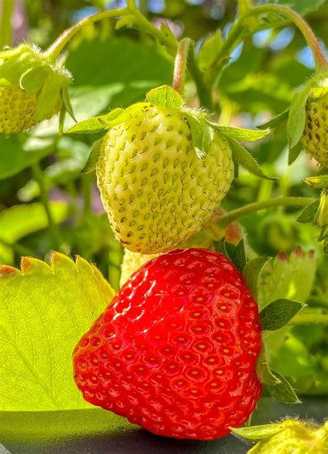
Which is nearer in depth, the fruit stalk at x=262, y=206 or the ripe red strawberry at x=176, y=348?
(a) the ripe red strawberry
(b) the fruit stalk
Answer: a
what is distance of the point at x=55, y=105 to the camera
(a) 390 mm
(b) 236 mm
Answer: b
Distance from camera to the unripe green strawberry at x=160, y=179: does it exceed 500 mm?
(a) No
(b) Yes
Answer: a
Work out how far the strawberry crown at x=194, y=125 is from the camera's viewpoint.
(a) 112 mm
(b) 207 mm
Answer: b
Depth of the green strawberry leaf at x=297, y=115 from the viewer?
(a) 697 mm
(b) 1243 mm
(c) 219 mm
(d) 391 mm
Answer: c
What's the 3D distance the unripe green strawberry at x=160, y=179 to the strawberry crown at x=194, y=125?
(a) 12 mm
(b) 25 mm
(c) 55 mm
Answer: a
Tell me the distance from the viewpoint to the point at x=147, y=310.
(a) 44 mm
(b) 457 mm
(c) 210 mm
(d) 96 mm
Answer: c
